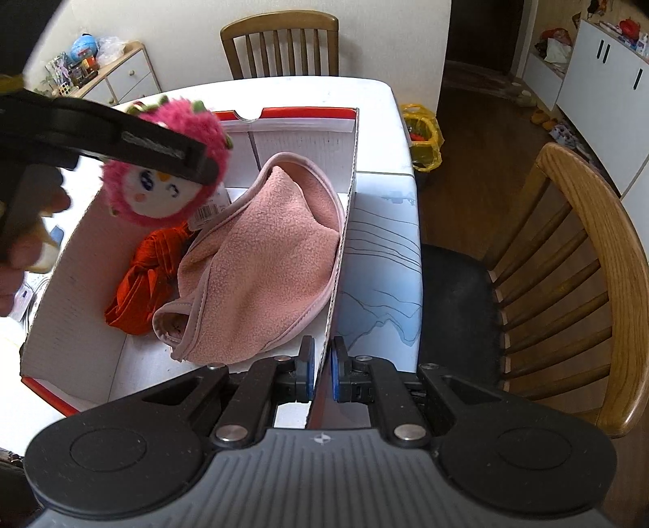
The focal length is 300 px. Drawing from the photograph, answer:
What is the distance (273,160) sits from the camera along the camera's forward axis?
223mm

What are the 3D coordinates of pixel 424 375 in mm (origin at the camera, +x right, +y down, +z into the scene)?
(30, 31, 81)

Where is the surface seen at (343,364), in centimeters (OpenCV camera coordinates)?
(0.7, 3.0, 9.4)

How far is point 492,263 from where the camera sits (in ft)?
1.969

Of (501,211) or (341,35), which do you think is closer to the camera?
(341,35)

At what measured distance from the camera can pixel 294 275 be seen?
21.8 centimetres

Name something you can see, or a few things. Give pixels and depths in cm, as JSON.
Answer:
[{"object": "pink fleece garment", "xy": [268, 252], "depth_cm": 20.0}, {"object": "knotted red cloth", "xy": [146, 276], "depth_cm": 23.7}, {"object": "light blue printed mat", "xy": [381, 252], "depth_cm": 27.7}, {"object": "yellow bag", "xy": [427, 137], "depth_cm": 117.2}]

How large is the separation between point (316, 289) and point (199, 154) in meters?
0.128

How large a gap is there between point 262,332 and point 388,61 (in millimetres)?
1201

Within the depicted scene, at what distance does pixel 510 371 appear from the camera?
496mm

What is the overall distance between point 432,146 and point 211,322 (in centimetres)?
118.5

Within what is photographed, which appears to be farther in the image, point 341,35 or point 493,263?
point 341,35

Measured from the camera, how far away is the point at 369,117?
1.295ft

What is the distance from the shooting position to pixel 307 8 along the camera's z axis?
806 millimetres

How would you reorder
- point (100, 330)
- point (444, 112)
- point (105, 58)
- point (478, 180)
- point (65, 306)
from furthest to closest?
point (444, 112), point (478, 180), point (105, 58), point (100, 330), point (65, 306)

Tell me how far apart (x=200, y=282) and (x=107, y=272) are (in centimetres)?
11.9

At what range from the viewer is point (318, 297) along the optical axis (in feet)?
0.722

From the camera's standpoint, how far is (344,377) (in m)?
0.088
